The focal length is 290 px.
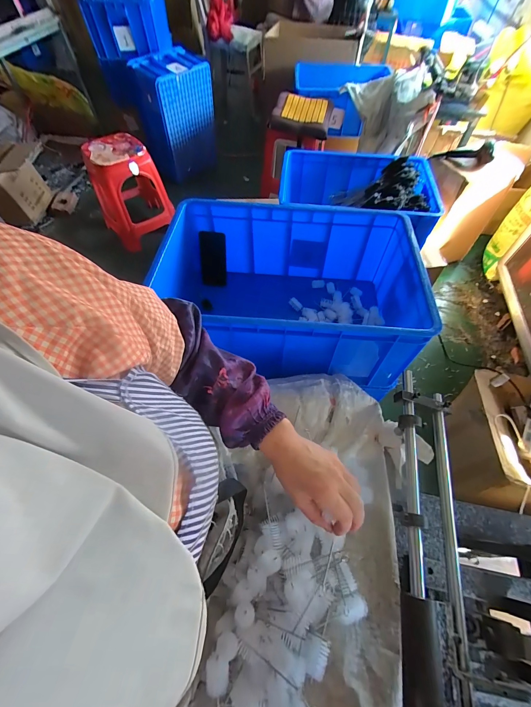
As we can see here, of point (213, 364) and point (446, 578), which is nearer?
point (213, 364)

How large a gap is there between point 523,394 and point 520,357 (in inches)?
14.71

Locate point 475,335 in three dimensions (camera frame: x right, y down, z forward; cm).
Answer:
(108.3, -9.6, 146.2)

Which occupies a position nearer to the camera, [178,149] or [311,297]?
[311,297]

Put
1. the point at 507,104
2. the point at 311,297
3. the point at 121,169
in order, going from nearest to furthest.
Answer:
the point at 311,297 < the point at 121,169 < the point at 507,104

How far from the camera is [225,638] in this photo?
37.4 centimetres

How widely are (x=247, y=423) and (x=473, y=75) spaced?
1.974 meters

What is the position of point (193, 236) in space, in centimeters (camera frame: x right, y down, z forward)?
(-21.4, -35.2, 87.5)

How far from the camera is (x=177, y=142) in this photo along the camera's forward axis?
211.0cm

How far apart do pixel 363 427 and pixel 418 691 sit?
0.329 metres

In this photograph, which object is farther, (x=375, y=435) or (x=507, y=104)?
(x=507, y=104)

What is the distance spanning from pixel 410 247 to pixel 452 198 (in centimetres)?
93.8

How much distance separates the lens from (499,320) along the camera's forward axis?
4.855 ft

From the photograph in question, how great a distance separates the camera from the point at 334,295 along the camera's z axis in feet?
2.966

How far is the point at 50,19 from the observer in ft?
5.707

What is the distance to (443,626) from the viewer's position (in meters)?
0.325

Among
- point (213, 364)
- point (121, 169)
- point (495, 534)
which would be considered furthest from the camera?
point (121, 169)

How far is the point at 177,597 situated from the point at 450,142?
220.6cm

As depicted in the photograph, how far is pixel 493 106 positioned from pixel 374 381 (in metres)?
2.299

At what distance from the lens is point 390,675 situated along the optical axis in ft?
1.224

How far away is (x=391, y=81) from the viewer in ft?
4.968

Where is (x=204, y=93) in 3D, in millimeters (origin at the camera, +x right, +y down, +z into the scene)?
(-391, -1696, 1892)

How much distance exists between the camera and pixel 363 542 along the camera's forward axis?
1.496 ft
